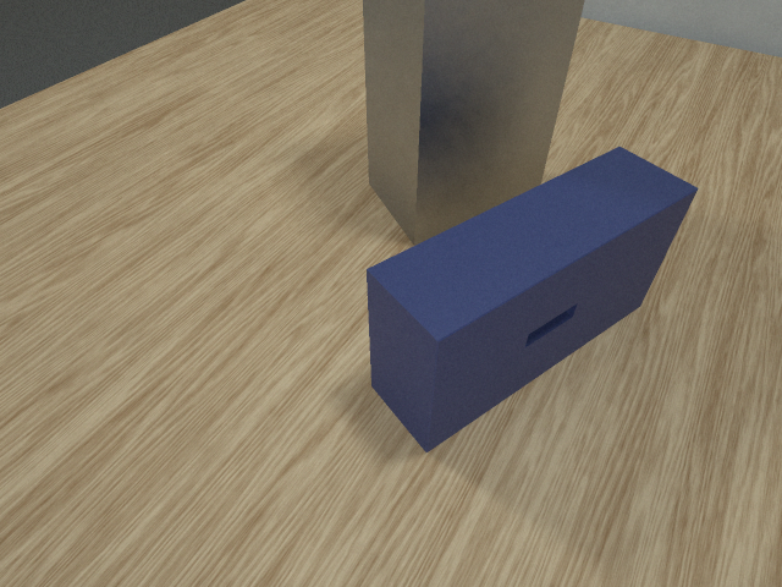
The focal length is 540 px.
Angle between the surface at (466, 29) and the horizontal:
90 deg
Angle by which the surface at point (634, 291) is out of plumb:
0 deg
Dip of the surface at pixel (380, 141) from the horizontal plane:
90 deg
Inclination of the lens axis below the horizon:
46 deg
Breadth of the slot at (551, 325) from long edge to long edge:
0.01 metres
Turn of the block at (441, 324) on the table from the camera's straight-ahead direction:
54 deg
